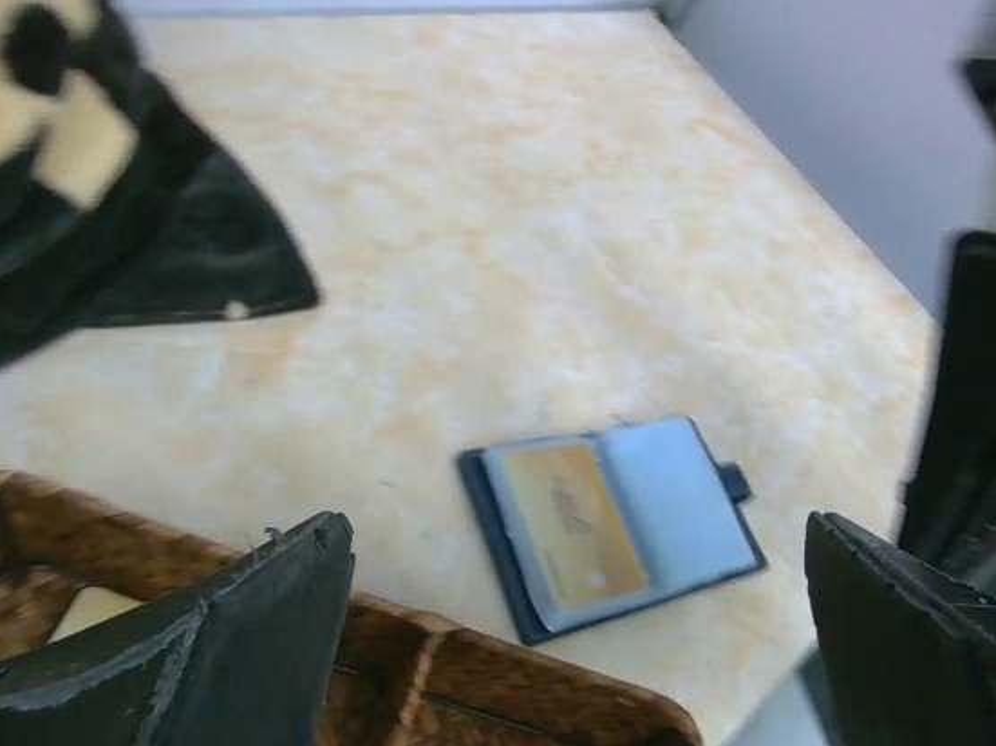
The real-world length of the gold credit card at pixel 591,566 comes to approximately 0.08 meters.
